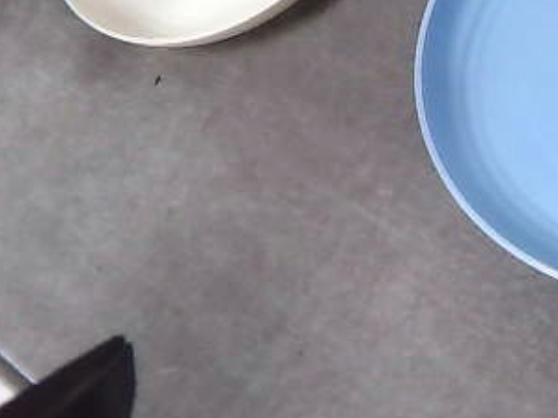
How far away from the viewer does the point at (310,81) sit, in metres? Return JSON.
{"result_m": 0.396}
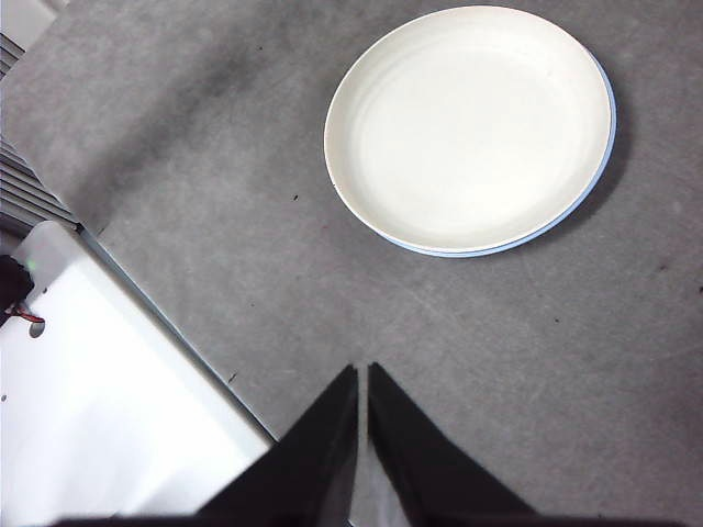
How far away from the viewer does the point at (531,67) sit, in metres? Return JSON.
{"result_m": 0.381}
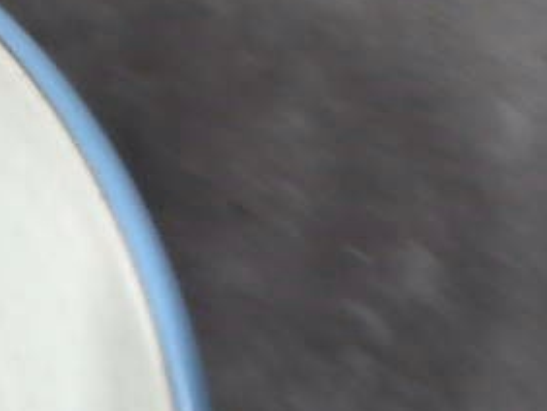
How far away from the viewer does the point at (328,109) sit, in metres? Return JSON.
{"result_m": 0.249}
